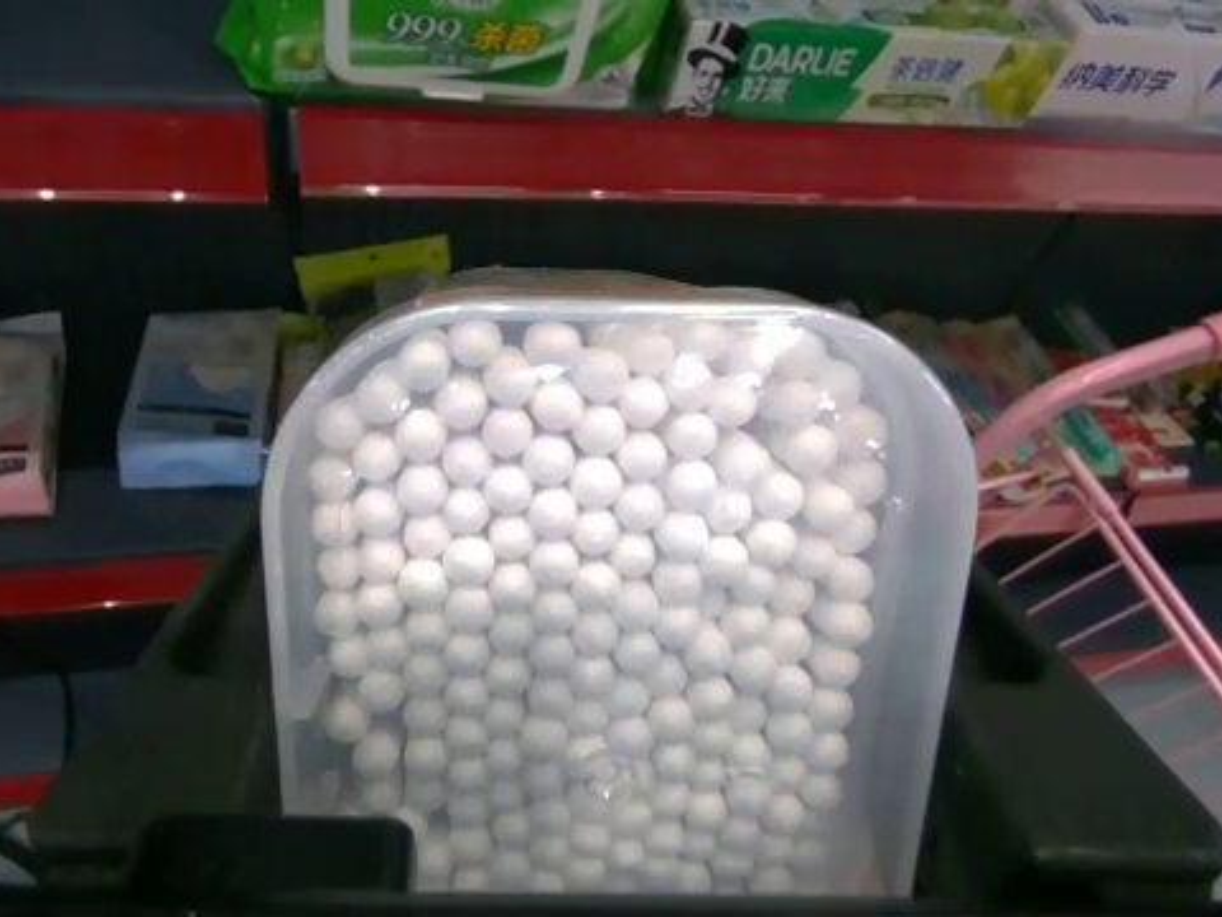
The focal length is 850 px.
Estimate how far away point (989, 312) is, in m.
1.022
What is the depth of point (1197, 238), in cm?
98.1
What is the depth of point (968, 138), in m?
0.473
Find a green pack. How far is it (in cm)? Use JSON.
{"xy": [546, 52], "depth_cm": 37.8}
